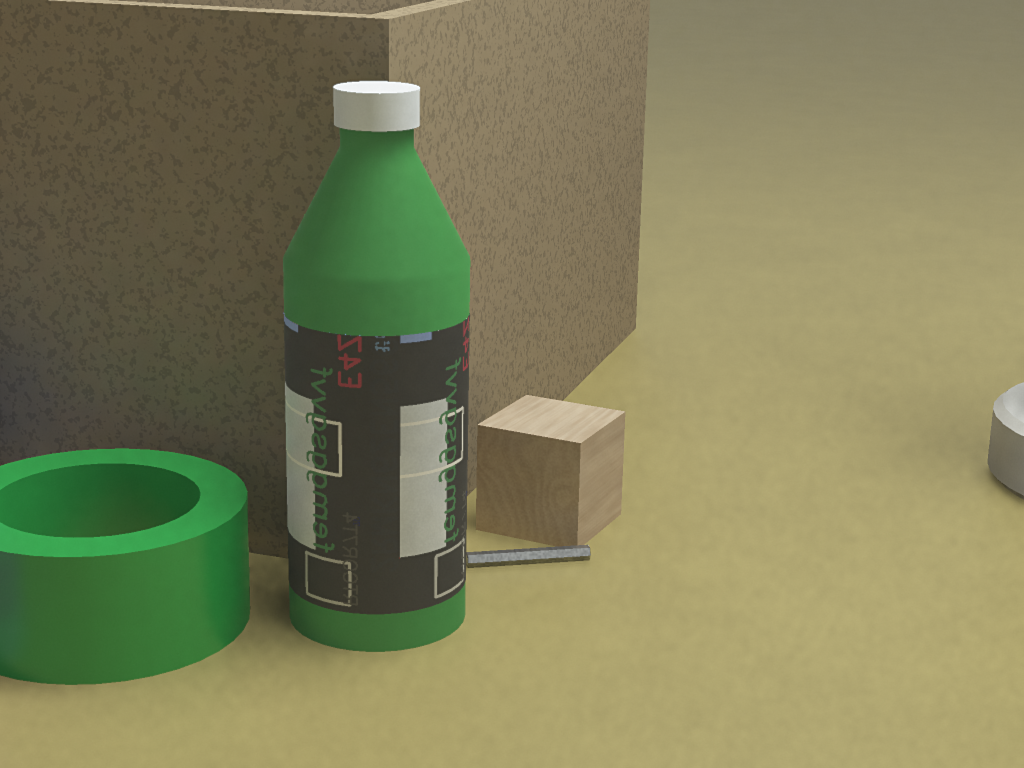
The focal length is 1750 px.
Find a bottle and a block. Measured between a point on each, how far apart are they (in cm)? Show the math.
Bottle: pixel (376, 390), depth ≈ 60.7 cm
Block: pixel (549, 471), depth ≈ 72.8 cm
Difference in the image plane ≈ 7.1 cm
Depth difference = 72.8 - 60.7 = 12.1 cm
Straight-line distance = sqrt(difference in the image plane^2 + depth difference^2) = sqrt(7.1^2 + 12.1^2) = 14.0 cm
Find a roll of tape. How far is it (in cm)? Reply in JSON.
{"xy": [122, 579], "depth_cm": 60.0}
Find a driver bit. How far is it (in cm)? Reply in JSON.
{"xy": [528, 556], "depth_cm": 71.5}
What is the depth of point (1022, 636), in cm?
66.1
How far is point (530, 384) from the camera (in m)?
0.87
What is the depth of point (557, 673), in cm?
62.4
